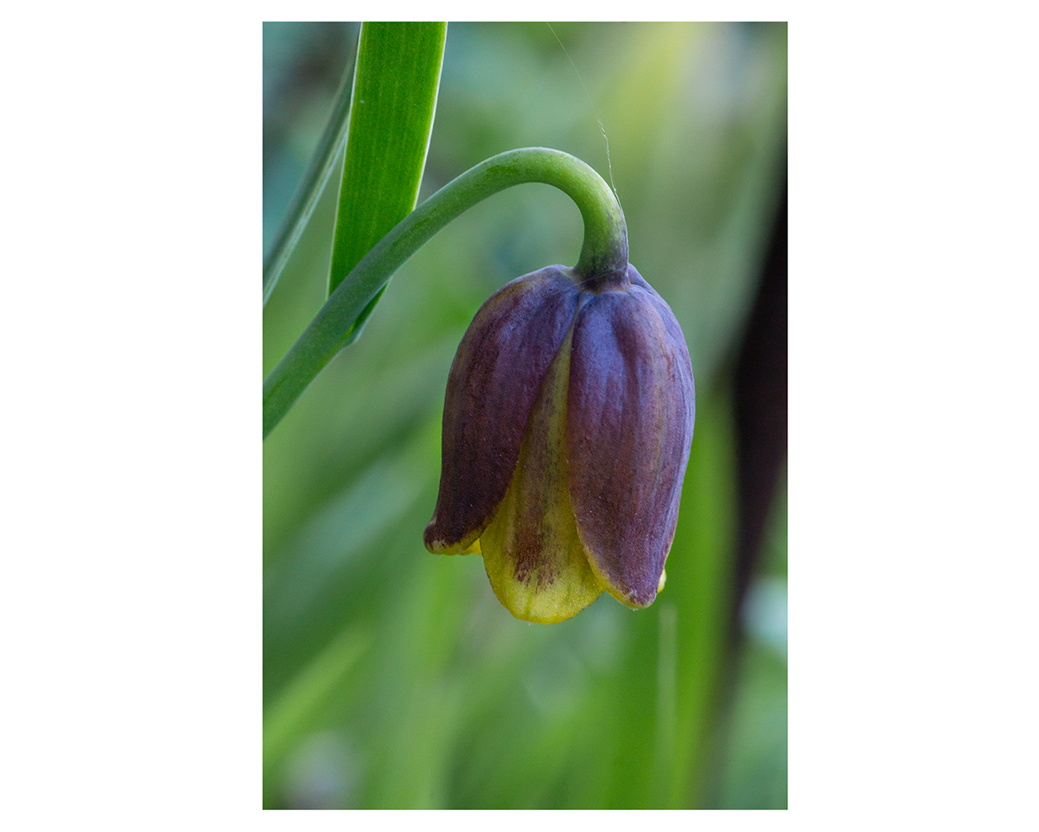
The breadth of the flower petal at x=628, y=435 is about 1cm.
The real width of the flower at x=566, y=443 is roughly 2cm.
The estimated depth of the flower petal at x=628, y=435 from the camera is 12cm.
